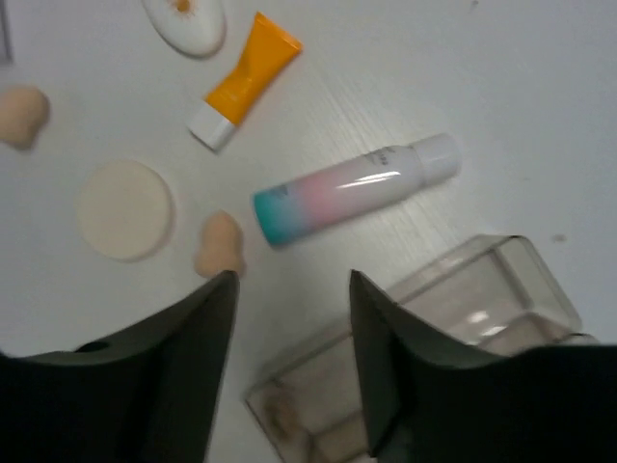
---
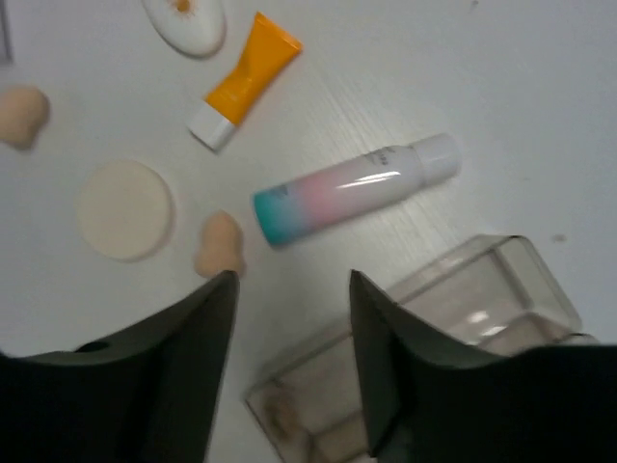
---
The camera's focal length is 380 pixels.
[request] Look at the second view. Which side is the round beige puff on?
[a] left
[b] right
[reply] a
